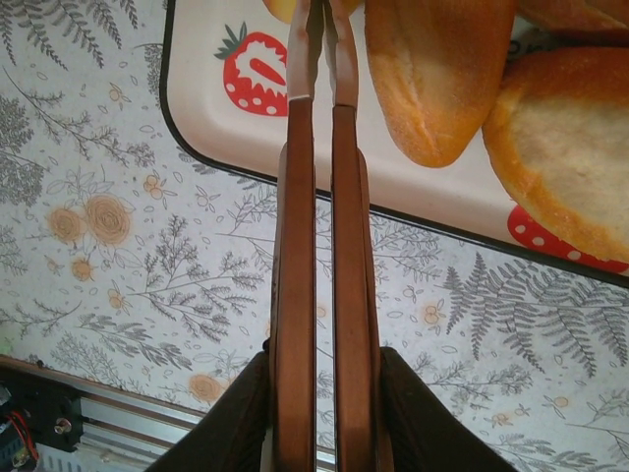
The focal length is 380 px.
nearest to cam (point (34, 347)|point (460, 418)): point (460, 418)
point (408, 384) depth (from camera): 71 mm
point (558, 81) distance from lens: 169 mm
